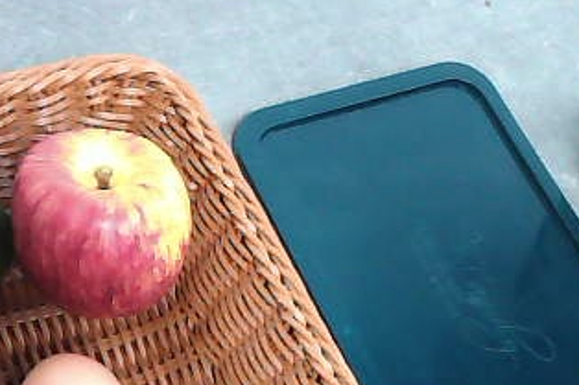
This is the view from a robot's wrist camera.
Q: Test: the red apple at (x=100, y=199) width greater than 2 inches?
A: yes
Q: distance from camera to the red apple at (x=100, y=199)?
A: 313 millimetres
